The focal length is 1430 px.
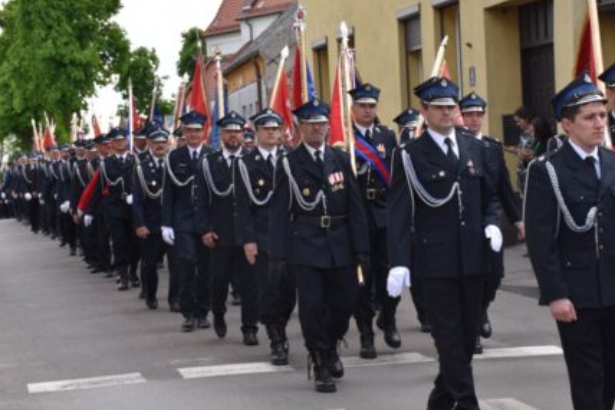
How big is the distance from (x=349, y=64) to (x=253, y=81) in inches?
1407

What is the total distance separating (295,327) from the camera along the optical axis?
45.3ft

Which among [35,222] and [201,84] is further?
[35,222]

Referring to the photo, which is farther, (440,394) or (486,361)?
(486,361)

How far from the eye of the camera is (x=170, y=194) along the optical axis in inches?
565

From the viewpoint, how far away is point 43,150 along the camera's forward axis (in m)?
40.9

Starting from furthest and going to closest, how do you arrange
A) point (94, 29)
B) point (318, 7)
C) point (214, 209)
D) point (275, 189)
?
point (94, 29)
point (318, 7)
point (214, 209)
point (275, 189)

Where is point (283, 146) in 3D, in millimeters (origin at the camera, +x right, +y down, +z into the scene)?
(-247, -614, 14951)

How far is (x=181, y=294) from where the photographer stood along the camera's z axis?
14.1 meters

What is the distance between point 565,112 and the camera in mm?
6851

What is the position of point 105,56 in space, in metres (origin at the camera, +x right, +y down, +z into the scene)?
(-10.01, -7.34, 71.43)

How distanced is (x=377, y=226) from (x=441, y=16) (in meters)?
14.7

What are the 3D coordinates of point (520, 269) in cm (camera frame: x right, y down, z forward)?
(272, 83, 1823)

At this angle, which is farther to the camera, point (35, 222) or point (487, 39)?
point (35, 222)

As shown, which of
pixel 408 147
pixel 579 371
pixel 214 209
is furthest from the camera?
pixel 214 209

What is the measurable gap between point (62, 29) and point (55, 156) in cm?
3575

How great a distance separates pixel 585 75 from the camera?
22.8 ft

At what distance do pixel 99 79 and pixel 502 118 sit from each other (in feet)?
157

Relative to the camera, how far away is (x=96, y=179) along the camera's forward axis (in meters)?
20.0

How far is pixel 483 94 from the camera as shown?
2368cm

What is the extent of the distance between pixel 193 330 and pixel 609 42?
844 cm

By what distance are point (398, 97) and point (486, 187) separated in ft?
67.8

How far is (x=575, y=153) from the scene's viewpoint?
682 centimetres
